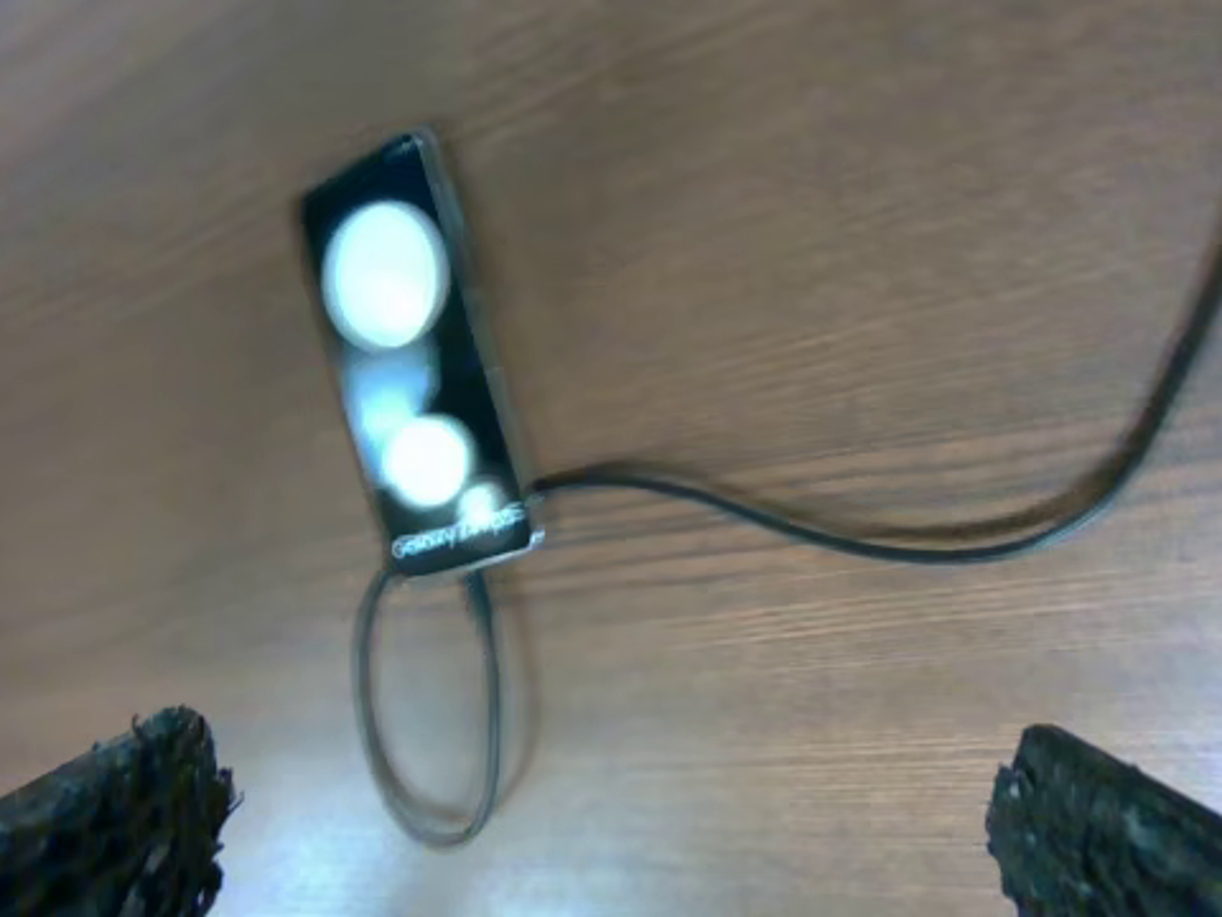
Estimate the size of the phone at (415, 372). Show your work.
Physical span: about 16.5 cm
Edge pixels: (363, 160), (464, 570)
Apparent span = sqrt((464 - 363)^2 + (570 - 160)^2) = 422 px
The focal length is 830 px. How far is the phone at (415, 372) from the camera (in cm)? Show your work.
Depth = focal length * physical span / apparent span = 830 * 16.5 / 422 = 32.5 cm
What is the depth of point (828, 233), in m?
0.262
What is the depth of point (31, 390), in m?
0.439
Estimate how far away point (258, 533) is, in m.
0.380
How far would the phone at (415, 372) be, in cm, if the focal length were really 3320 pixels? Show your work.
Depth = focal length * physical span / apparent span = 3320 * 16.5 / 422 = 129.8 cm
